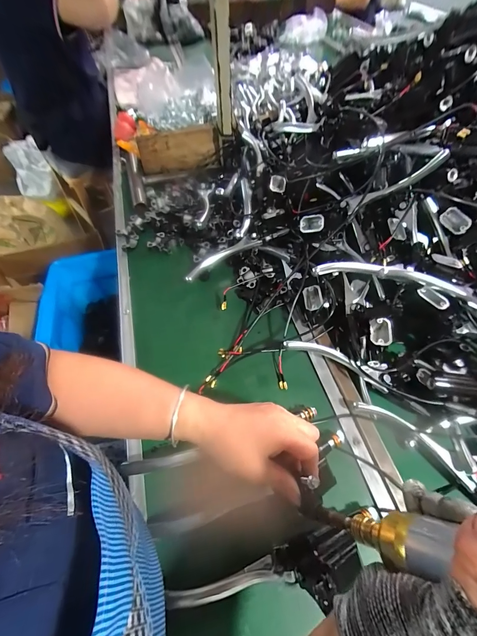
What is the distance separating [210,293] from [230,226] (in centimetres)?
13.5

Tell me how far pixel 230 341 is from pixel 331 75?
537mm

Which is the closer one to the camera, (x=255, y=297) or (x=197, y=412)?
(x=197, y=412)

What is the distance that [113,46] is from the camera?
1539 mm

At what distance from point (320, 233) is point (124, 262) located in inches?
14.06

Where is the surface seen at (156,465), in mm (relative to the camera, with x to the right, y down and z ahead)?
(-93, 168, 332)

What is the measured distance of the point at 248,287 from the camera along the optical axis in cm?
48.1

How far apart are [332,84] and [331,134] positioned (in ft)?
0.668

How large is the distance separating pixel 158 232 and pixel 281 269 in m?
0.256

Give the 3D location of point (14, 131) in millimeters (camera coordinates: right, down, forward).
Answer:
(-1470, -1222, 1907)

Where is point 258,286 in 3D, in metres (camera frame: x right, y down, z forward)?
(0.033, -0.051, 0.476)

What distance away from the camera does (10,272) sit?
102.9 centimetres

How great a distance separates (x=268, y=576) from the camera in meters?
0.273

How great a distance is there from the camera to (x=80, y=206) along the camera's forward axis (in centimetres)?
140.2

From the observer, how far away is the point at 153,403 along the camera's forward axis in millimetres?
289

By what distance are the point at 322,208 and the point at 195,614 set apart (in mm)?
524

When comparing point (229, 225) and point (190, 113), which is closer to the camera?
point (229, 225)

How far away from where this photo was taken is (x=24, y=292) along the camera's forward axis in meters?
0.707

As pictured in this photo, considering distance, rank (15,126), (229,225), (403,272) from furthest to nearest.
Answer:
(15,126)
(229,225)
(403,272)

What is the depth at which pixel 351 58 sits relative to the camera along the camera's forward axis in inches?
21.44

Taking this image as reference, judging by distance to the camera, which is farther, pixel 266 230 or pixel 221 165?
pixel 221 165

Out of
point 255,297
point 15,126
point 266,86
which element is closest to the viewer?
point 255,297

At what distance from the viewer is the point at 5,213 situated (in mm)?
1075
